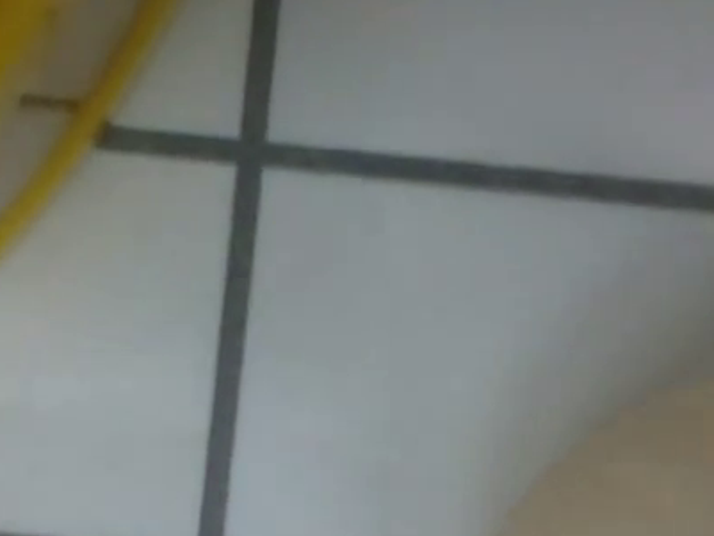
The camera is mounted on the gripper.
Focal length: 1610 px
What's the depth of the point at (259, 70) in this frame? A rough figure will do.
=> 6 inches
Estimate the distance that separates the point at (520, 219) and the point at (259, 70). A rough figure will do.
=> 1 inch
What's the 3D distance the point at (237, 504) to the point at (0, 449)? A rough figure will do.
=> 1 inch
